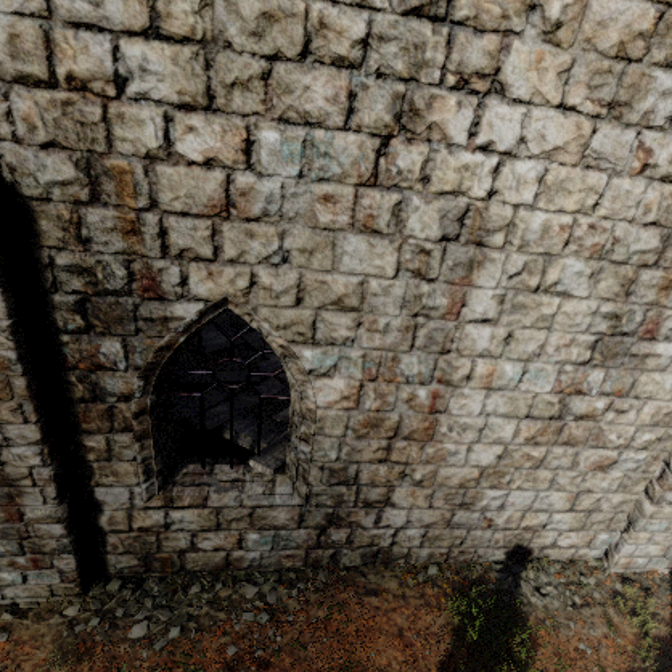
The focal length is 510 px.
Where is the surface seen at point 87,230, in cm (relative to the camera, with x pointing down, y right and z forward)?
(-97, -222, 504)

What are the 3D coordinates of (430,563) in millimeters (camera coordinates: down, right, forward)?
(3743, 1592, 8417)

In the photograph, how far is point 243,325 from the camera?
38.5 ft

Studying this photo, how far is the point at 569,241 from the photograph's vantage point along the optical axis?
5167mm

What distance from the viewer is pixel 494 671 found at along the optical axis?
706 centimetres

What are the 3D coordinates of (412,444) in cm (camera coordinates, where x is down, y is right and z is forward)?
(145, 106, 685)

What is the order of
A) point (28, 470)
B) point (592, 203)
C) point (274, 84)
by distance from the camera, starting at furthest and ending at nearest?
1. point (28, 470)
2. point (592, 203)
3. point (274, 84)

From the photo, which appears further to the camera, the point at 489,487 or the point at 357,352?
the point at 489,487

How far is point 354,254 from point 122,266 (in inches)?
87.4

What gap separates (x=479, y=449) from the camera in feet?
22.8

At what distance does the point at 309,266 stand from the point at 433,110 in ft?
6.28

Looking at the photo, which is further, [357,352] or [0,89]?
[357,352]

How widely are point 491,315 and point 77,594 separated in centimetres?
686

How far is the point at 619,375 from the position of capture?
20.5ft

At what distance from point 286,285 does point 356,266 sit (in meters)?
0.75

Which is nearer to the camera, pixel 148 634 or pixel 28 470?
pixel 28 470

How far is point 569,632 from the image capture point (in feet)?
24.6

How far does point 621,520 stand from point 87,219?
8.56 m

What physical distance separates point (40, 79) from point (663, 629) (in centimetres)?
1043

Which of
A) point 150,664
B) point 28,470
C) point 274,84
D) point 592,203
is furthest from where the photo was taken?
point 150,664

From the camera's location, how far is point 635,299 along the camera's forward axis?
559 cm

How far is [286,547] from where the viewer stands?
800cm

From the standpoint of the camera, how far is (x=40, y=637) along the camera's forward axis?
7421 mm
